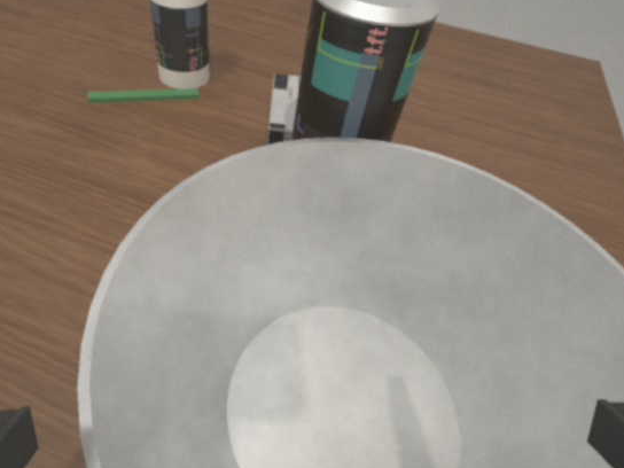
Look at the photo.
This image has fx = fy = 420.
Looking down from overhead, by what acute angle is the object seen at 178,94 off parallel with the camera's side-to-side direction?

about 17°

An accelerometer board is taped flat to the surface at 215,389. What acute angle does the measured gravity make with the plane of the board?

about 28°

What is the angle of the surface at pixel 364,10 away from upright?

about 45°

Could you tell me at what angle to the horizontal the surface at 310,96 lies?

about 90°

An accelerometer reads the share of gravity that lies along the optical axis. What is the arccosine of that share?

about 43°

